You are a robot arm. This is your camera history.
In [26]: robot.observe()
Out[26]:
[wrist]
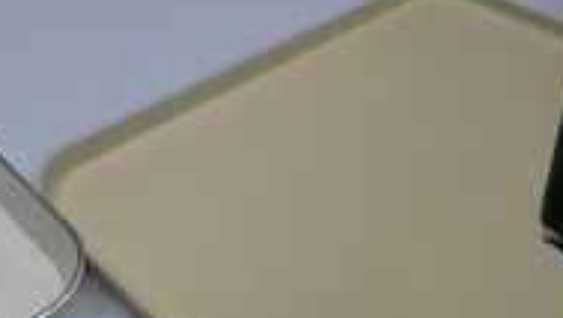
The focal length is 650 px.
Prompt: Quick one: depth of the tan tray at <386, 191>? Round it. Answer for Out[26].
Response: 33 centimetres

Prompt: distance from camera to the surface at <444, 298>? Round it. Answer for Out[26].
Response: 28 centimetres

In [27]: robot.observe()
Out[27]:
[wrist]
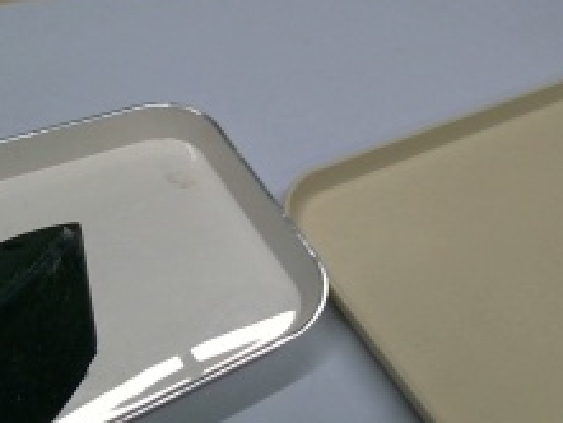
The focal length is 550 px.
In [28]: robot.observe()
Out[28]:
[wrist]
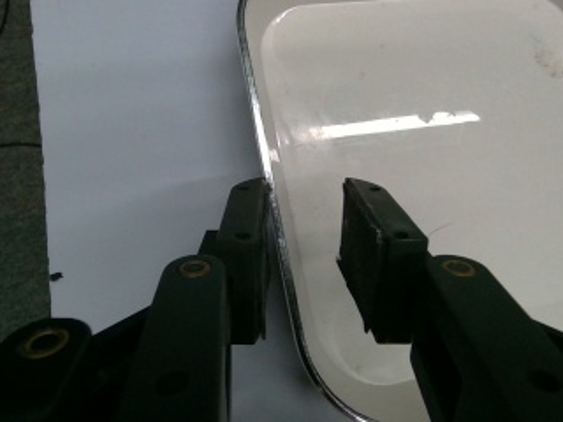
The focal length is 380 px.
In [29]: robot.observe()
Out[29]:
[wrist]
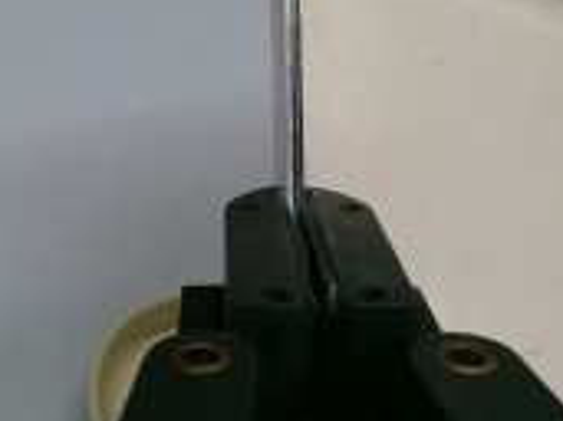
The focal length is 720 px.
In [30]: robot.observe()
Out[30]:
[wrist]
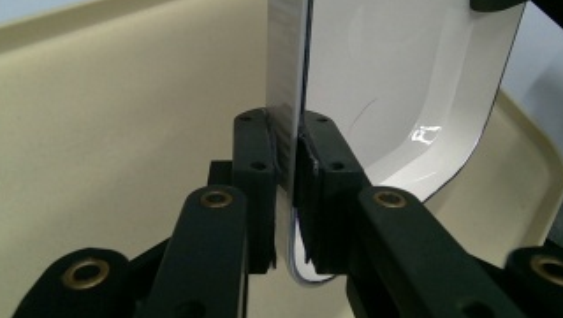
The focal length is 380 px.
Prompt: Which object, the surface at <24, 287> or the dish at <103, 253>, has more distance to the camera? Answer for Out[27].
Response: The dish at <103, 253>

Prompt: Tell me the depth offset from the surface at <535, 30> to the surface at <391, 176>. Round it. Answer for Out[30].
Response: -24 centimetres

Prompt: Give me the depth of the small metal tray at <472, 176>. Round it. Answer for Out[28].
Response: 14 centimetres

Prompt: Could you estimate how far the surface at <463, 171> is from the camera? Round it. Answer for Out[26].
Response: 35 centimetres

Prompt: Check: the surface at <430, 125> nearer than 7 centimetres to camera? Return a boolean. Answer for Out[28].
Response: False

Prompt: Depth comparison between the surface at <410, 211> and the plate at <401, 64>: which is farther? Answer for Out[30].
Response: The plate at <401, 64>

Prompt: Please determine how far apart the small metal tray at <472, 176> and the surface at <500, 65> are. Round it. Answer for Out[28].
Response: 5 centimetres

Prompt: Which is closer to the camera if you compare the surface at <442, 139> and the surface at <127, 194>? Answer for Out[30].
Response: The surface at <127, 194>

